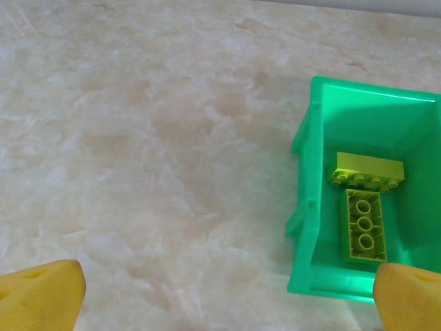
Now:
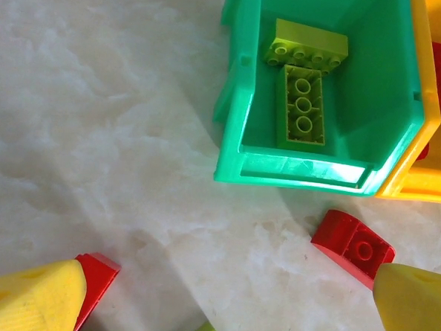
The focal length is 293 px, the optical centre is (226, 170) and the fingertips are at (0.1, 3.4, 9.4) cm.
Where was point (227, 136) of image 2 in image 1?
[298, 259]
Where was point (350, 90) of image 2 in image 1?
[409, 209]
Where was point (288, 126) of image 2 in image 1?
[351, 243]
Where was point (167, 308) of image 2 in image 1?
out of view
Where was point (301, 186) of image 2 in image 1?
[366, 301]
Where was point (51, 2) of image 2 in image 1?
[169, 145]
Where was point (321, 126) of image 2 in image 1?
[382, 243]
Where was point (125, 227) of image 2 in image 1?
[214, 326]
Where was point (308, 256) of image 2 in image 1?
out of view
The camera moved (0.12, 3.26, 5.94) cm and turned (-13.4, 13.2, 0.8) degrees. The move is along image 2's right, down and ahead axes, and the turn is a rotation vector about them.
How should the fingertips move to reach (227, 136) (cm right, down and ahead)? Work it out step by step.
Match in image 1: (298, 259)
Lens distortion: small
With the camera's turn undone = (298, 259) rotated by (13.4, -13.2, -0.8) degrees = (228, 186)
Parallax in y = 186 - 136 = 50 px
Pixels from centre = 186 - 170 = 16 px
Depth = (focal length * move down - pixels from centre * move ahead) / parallax = (293 * 3.26 - 16 * 5.94) / 50 = (955.18 - 95.04) / 50 = 860.14 / 50 = 17.2 cm
Right of the camera = (x - centre x) * depth / focal length = (227 - 226) * 17.2 / 293 = 0.1 cm
Down from the camera = (y - centre y) * depth / focal length = (136 - 170) * 17.2 / 293 = -2.0 cm
From the fingertips = (right, down, depth) - fingertips = (0.1, -2.0, 17.2) - (0.1, 3.4, 9.4) = (0.0, -5.4, 7.8) cm
Is that point where the fingertips would close? no
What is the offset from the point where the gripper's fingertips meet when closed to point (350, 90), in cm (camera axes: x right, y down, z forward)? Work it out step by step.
Match in image 1: (409, 209)
Lens distortion: small
With the camera's turn undone = (409, 209) rotated by (13.4, -13.2, -0.8) degrees = (325, 138)
Parallax in y = 138 - 90 = 48 px
Pixels from centre = 138 - 170 = -32 px
Depth = (focal length * move down - pixels from centre * move ahead) / parallax = (293 * 3.26 - (-32) * 5.94) / 48 = (955.18 - (-190.08)) / 48 = 1145.26 / 48 = 23.9 cm
Right of the camera: about 10.2 cm
Down from the camera: about -6.6 cm
From the fingertips = (right, down, depth) - fingertips = (10.2, -6.6, 23.9) - (0.1, 3.4, 9.4) = (10.1, -10.0, 14.5) cm
Is that point where the fingertips would close? no
